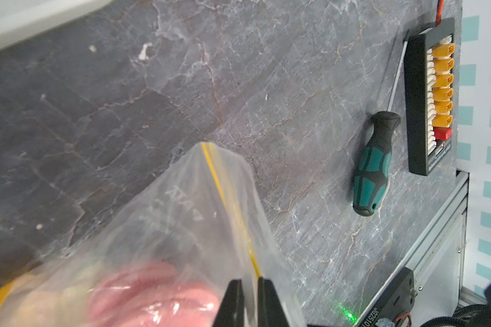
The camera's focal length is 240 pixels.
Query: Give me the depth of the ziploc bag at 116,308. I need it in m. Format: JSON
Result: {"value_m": 0.108}
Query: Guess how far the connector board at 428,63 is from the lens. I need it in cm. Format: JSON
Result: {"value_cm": 23.1}
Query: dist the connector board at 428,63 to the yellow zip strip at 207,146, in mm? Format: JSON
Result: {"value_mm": 231}
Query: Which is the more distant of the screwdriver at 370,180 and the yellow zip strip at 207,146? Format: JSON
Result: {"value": "screwdriver"}
